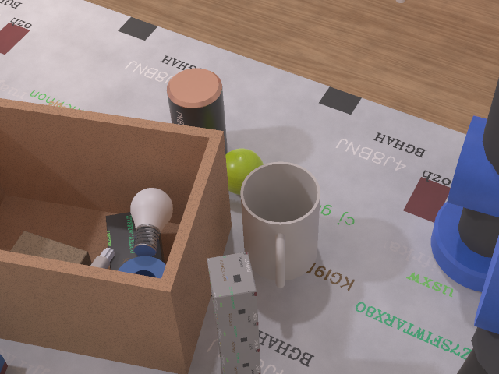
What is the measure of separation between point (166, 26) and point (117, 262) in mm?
1614

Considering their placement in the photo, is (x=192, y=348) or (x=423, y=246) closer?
(x=192, y=348)

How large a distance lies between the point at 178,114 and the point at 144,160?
0.09m

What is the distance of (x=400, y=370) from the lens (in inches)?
34.91

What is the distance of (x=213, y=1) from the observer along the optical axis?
8.191 feet

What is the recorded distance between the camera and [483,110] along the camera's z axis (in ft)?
7.17

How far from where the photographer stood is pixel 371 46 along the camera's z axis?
2.35 m

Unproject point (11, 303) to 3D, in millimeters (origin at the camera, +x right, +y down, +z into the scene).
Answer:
(-242, 118, 851)

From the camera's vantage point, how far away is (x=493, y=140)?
809 millimetres

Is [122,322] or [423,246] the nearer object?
[122,322]

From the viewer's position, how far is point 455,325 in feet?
3.01

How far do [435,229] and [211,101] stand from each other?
0.30 metres

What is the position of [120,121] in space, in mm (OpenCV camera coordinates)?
(-137, -69, 891)

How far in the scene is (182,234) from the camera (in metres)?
0.80

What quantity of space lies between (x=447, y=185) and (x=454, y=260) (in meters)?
0.14

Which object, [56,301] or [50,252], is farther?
[50,252]

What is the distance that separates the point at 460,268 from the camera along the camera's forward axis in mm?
926
